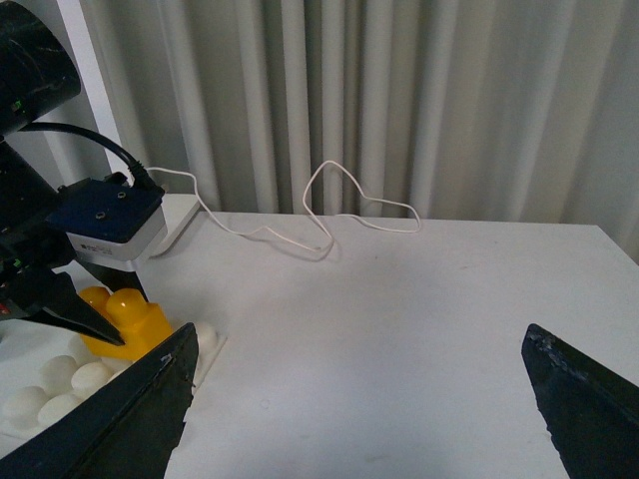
Operator: I'd like the distance from the camera to pixel x=509, y=254. I need it in inches. Digits only.
Robot: 19.1
Operator: Between pixel x=509, y=254 and pixel x=272, y=243, what's the distance? I need it in inches. Digits only.
Robot: 11.7
Operator: For pixel x=74, y=415 and pixel x=407, y=207, whose distance to the camera is larger?
Robot: pixel x=407, y=207
Operator: Give the depth of pixel x=272, y=243 relative to the camera. I need it in inches. Digits only.
Robot: 20.3
Operator: Distance of pixel x=481, y=368 from the lens? I need it in inches. Digits only.
Robot: 13.2
Operator: how far away is pixel x=145, y=137 from the camera in this shot
I need it in inches. Digits only.
Robot: 23.5
Operator: Work out how far pixel x=557, y=349 is from the camera's viewpoint. I need it in inches. Digits only.
Robot: 3.4
Operator: dist pixel x=407, y=207 to pixel x=145, y=137? I need it in inches. Digits only.
Robot: 16.0
